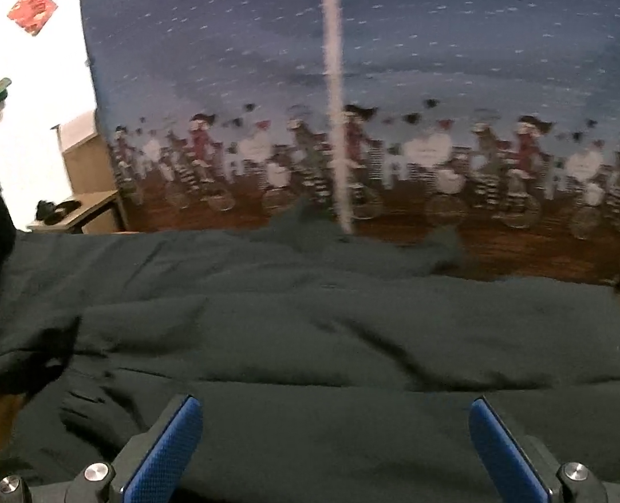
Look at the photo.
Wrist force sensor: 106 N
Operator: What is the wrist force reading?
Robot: 106 N
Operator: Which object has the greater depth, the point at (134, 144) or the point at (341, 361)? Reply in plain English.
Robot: That's the point at (134, 144).
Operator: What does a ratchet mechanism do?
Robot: It allows motion in one direction while blocking it in the other.
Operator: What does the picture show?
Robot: A gripper with blue pads is in front of a large dark, wrinkled cloth, with a curtain showing cartoon cyclists behind it.
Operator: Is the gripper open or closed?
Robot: It's open.
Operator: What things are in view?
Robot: A dark wrinkled cloth, a curtain printed with cyclists, a small wooden table or stool with a dark item on it, and two gripper fingers.
